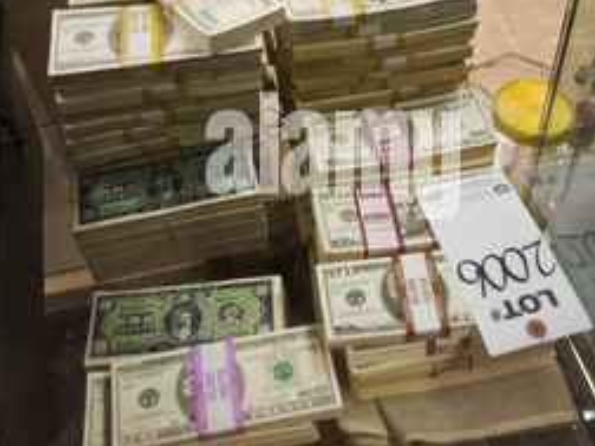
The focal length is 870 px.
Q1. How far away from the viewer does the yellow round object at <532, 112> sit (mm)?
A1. 776

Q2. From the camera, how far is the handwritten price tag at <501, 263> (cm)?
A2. 58.4

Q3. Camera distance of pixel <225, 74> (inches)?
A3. 24.7

